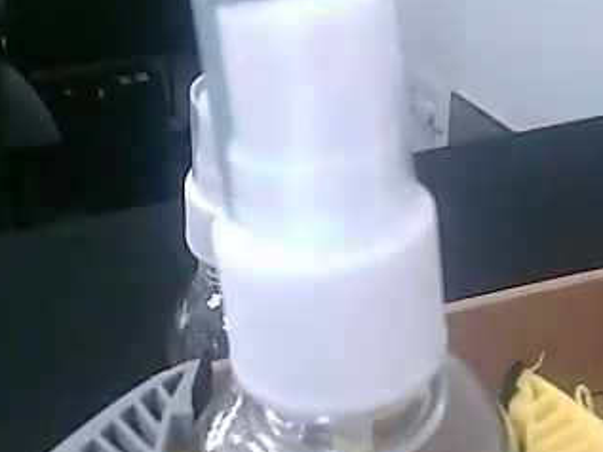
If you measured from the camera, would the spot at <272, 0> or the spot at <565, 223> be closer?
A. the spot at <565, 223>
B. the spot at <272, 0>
B. the spot at <272, 0>

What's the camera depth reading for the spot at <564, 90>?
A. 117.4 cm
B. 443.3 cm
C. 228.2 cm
A. 117.4 cm

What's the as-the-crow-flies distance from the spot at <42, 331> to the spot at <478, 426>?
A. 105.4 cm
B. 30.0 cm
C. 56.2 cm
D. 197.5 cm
B. 30.0 cm

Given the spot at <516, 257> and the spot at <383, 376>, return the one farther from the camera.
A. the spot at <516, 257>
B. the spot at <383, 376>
A. the spot at <516, 257>

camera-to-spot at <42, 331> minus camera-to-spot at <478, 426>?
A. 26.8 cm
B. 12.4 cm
A. 26.8 cm

